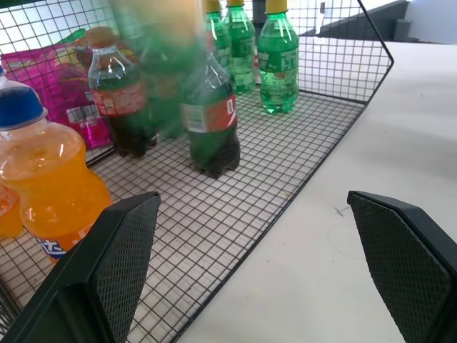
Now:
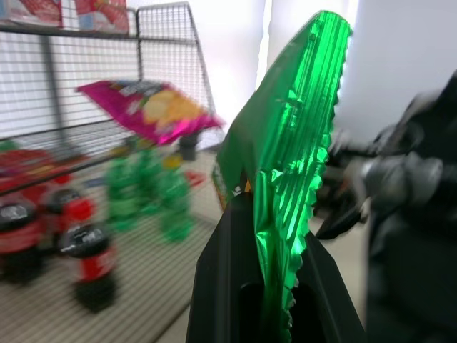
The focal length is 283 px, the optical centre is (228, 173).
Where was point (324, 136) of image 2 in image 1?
moved
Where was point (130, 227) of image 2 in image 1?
hidden
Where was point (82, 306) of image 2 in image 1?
[199, 172]
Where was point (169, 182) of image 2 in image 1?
[273, 38]
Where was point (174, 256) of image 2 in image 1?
[282, 128]
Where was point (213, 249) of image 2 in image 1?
on the gripper
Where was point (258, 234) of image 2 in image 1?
out of view
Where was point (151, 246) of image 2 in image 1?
[252, 120]
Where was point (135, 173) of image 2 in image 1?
[226, 37]
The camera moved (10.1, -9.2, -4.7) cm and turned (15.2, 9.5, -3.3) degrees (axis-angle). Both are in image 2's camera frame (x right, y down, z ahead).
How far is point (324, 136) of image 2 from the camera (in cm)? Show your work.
In image 1: it moved, so can't triangulate
Estimated depth ≈ 7.5 cm
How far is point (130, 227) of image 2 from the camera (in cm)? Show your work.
In image 1: hidden, so can't triangulate
Estimated depth ≈ 54.1 cm
